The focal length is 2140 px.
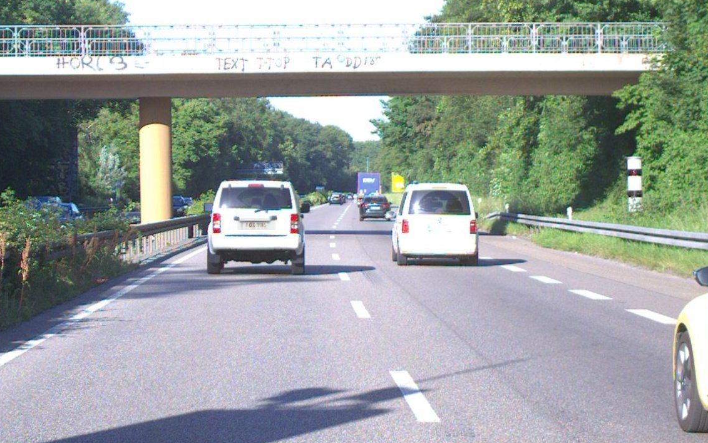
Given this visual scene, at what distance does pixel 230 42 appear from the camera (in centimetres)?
6963

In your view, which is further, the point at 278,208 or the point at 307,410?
the point at 278,208

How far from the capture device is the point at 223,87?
234 ft

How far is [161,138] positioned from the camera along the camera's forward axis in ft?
238

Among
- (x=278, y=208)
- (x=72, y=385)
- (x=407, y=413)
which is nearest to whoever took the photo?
(x=407, y=413)

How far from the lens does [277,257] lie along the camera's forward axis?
39.7 metres

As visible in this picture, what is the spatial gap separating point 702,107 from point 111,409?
46218 millimetres

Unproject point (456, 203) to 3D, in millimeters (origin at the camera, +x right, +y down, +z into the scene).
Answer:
(2129, -383, 45052)

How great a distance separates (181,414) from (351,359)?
189 inches

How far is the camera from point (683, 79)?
214ft

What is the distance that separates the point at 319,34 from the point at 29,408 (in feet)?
206

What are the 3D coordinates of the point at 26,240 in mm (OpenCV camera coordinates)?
(-3957, 234, 25791)

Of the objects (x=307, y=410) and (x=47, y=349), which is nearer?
(x=307, y=410)

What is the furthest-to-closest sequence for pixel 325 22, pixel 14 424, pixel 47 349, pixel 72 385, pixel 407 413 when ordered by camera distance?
pixel 325 22 → pixel 47 349 → pixel 72 385 → pixel 407 413 → pixel 14 424

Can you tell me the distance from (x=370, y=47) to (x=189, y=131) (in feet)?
23.8

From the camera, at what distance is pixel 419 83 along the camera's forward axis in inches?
2830

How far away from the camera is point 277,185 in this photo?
39110mm

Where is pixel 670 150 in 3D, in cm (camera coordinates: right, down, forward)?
(973, -219, 6648)

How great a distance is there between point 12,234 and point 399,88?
45501 mm

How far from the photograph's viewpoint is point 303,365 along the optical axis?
1884 centimetres

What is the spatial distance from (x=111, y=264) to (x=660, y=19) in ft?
125

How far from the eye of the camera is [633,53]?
69993 mm

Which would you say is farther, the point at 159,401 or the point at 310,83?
the point at 310,83
